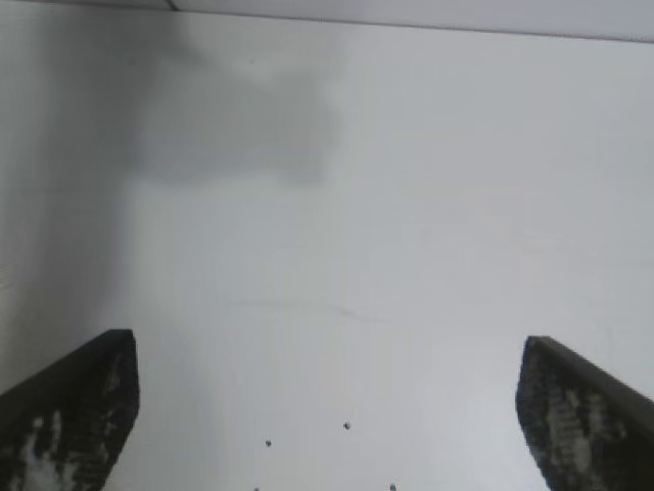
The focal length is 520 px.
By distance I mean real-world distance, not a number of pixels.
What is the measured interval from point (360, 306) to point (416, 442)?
3.78 inches

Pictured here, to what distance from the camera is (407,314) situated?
0.351 metres

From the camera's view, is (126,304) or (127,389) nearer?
(127,389)

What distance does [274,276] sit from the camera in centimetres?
35.5

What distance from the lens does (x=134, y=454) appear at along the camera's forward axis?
356 mm

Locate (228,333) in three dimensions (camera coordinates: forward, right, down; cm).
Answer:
(35.5, -6.9, 6.8)

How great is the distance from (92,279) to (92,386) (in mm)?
289

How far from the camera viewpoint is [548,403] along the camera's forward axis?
109 millimetres

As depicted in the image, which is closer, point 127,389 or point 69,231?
point 127,389

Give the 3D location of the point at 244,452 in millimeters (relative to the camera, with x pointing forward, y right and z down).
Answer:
(352, -57, 146)

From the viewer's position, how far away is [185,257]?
35.9 cm

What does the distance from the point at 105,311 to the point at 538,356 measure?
317mm

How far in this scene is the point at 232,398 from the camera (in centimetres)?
35.4

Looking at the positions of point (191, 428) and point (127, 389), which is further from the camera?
point (191, 428)

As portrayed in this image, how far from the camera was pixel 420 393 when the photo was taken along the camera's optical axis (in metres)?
0.349

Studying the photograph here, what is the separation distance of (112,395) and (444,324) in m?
0.271

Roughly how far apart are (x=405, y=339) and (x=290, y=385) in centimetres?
8.3

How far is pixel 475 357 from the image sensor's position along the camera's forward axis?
348 millimetres

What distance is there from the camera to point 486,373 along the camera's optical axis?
347mm

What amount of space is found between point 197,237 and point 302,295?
8.2cm

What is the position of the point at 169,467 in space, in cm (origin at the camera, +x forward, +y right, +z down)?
(35.4, -10.8, 15.7)
